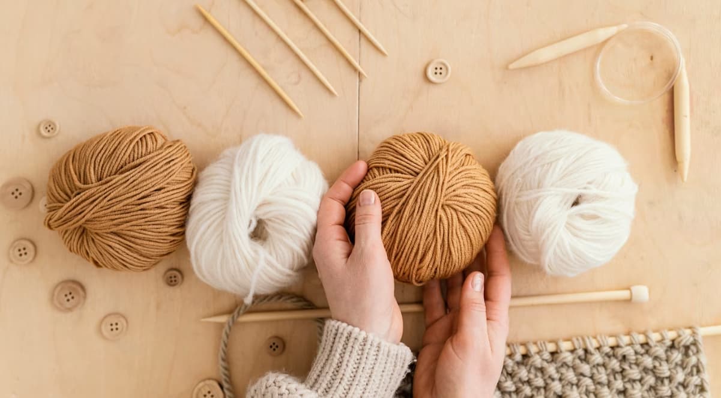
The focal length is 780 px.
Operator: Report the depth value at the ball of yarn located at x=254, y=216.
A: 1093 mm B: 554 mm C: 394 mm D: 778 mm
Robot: B
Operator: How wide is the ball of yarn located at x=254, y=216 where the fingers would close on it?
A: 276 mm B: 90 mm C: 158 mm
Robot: B
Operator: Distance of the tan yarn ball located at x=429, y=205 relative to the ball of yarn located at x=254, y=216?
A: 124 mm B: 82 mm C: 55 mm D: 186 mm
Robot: A
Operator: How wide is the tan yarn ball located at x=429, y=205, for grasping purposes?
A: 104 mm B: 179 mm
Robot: A
